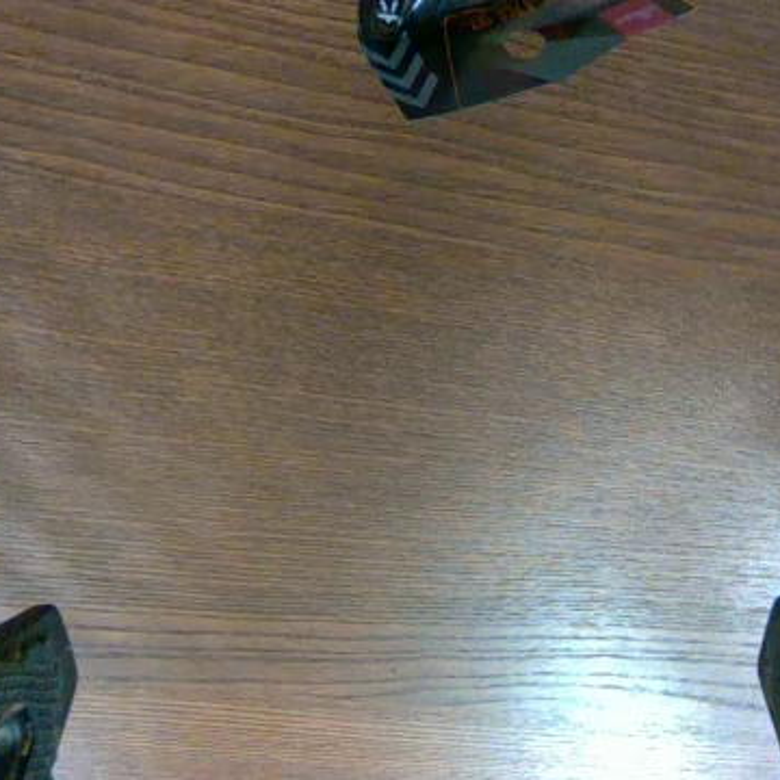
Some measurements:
- the small dark packet near (460, 53) approach depth from the fingertips: 12.0cm.
- end effector lateral offset to the small dark packet near (460, 53): Right: 1.0cm.
- vertical aim offset for the small dark packet near (460, 53), gripper frame: Up: 7.1cm.
